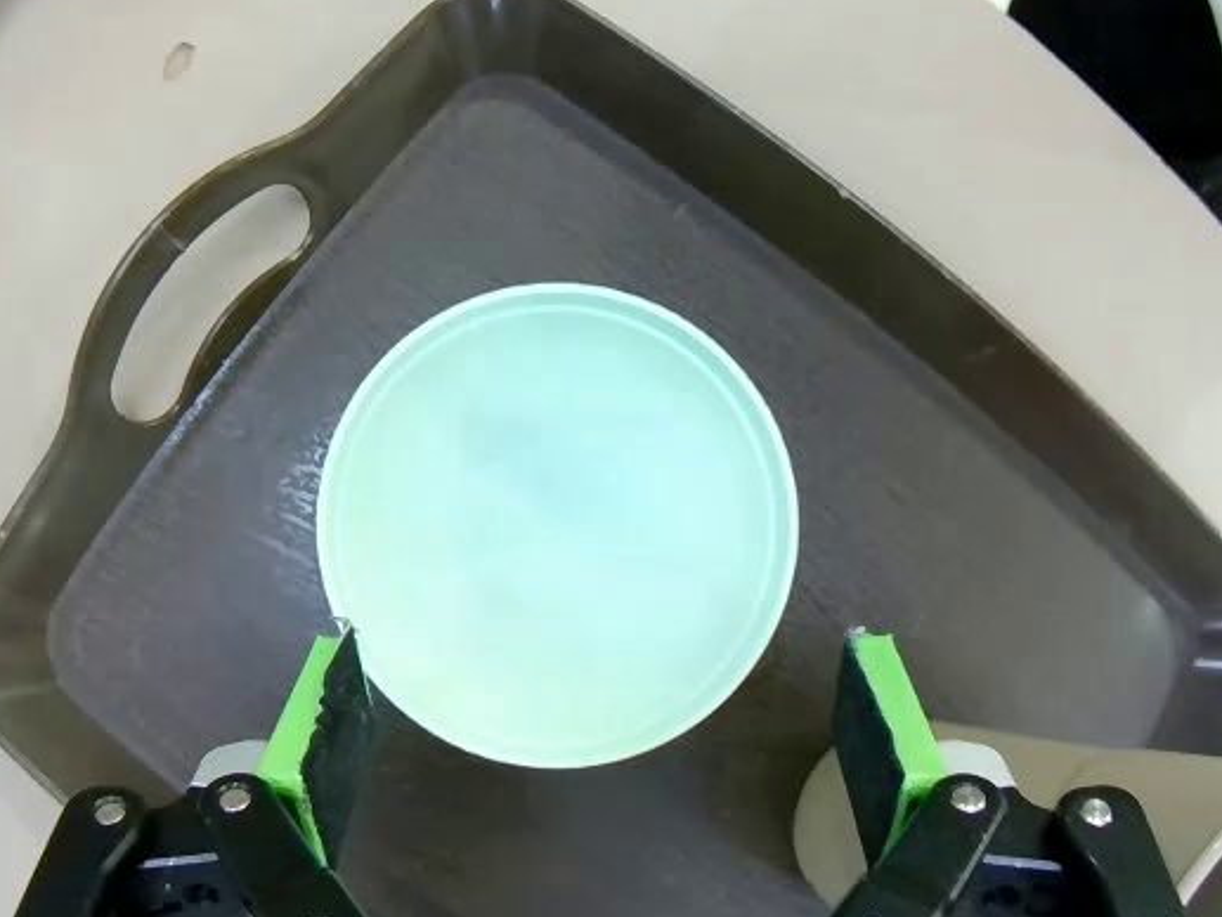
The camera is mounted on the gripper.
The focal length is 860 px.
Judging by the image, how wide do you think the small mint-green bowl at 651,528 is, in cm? 11.2 cm.
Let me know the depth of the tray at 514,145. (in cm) 26.4 cm.
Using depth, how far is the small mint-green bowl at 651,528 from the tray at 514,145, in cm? 13.0 cm.
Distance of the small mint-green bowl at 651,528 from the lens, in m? 0.219 m.
